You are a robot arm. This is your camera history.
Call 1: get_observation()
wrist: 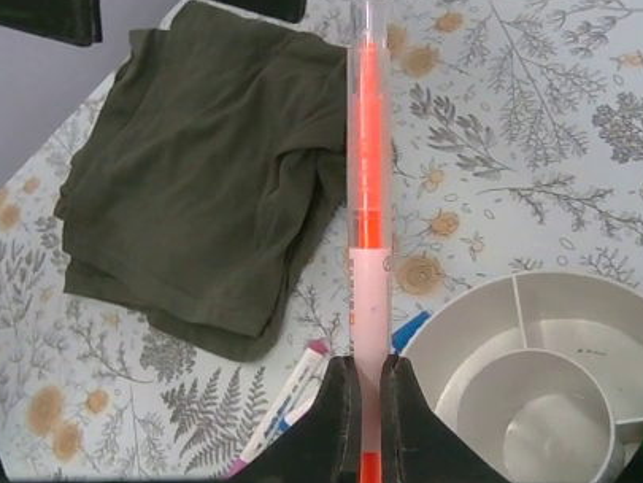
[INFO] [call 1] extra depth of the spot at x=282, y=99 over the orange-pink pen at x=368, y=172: 0.349 m
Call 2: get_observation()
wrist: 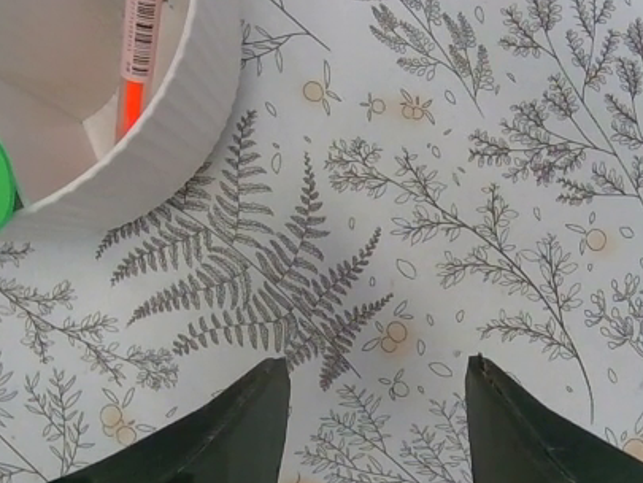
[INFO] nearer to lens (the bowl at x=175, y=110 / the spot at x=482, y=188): The bowl at x=175, y=110
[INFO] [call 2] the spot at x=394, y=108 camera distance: 0.264 m
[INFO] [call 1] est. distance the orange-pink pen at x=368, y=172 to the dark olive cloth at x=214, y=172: 0.365 m
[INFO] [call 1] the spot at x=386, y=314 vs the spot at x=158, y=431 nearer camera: The spot at x=386, y=314
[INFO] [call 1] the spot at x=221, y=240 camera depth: 0.469 m
